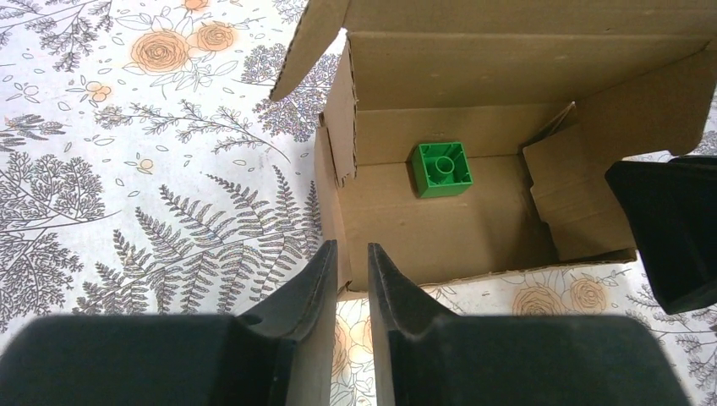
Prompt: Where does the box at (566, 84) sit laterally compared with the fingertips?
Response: right: 0.113 m

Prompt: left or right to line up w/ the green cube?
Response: right

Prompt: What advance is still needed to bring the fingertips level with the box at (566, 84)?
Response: 0.094 m

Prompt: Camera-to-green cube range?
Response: 0.246 m

